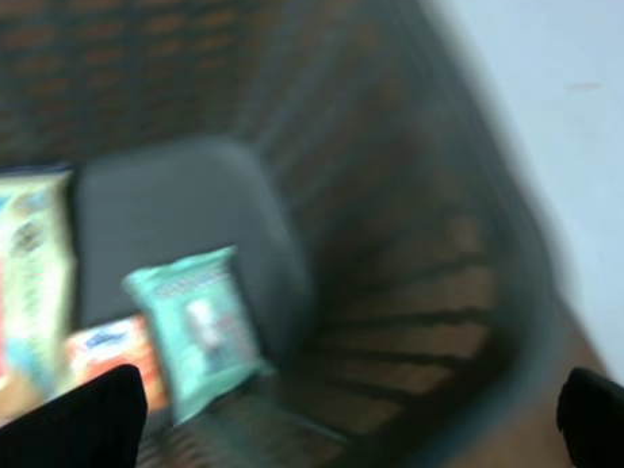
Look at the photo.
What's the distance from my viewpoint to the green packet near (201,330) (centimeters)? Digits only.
37
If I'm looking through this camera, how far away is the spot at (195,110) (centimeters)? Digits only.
39
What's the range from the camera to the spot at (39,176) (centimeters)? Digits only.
35
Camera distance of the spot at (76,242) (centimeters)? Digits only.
38
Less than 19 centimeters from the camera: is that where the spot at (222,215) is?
No.
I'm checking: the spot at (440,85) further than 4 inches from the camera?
Yes.
